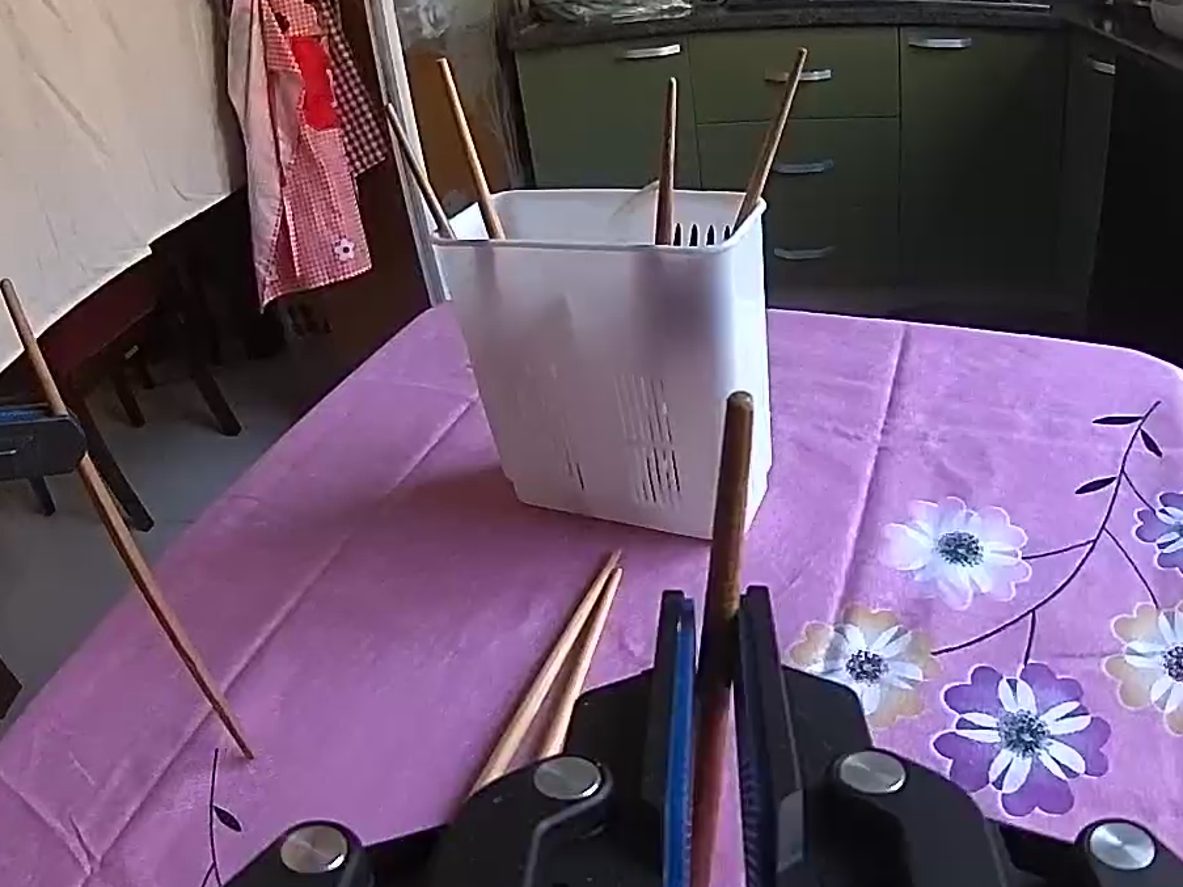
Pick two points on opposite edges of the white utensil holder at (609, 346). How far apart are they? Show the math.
Real span ≈ 16.2 cm
Edge pixels: (597, 190), (609, 519)
Apparent span = √((609 − 597)² + (519 − 190)²) = 329 px
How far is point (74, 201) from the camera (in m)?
0.832
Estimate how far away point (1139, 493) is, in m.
0.387
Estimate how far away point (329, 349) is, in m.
2.159
